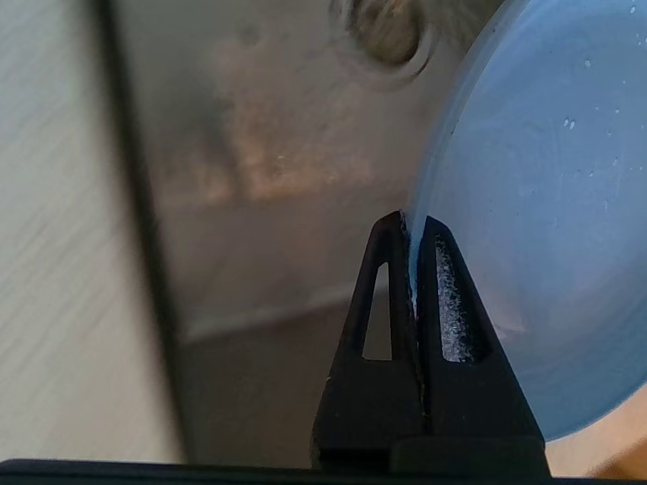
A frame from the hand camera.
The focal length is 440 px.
How far are the spot at pixel (191, 266) and the spot at pixel (373, 214) from each other in centimetres?
=> Around 20.0 centimetres, point to point.
How far are the spot at pixel (176, 36) and the spot at pixel (523, 318) from each other in centimetres?
=> Around 35.4 centimetres, point to point.
How far are the spot at pixel (385, 36) and the spot at pixel (189, 305) from each other in centimetres?
=> Around 33.9 centimetres, point to point.
I'd like the distance from the camera to the spot at pixel (189, 305). [centimetres]
=> The camera is 41.6 centimetres from the spot at pixel (189, 305).
depth of the spot at pixel (385, 36)
[centimetres]
=> Somewhere near 46.1 centimetres.
Give me the depth of the spot at pixel (373, 214). [centimetres]
=> Roughly 49.3 centimetres from the viewpoint.
How far is the spot at pixel (523, 318) from where the picture was taken in centimetres?
=> The depth is 17.9 centimetres.
